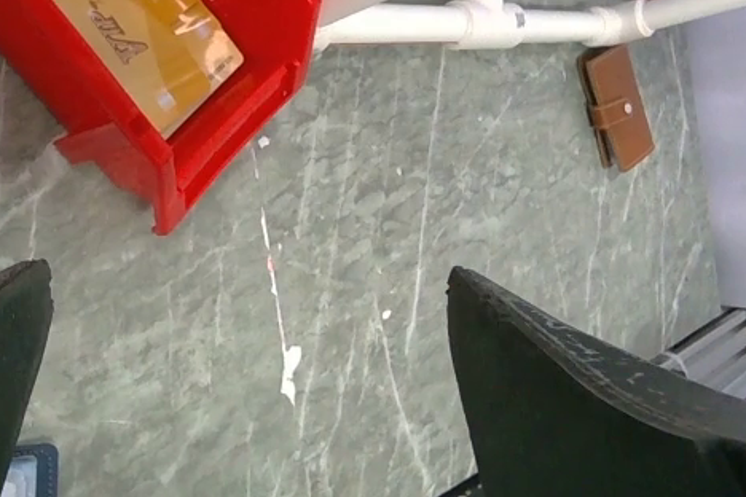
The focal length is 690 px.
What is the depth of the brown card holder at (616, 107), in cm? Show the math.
Physical size ≈ 11.2 cm
Opposite edges: (600, 50), (632, 168)
Size in the image = √((632 - 600)² + (168 - 50)²) = 122 px
Depth = focal length · physical size / size in the image = 690 · 11.2 / 122 = 63.3 cm
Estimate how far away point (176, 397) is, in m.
0.354
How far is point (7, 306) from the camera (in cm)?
12.6
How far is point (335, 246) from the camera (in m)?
0.425
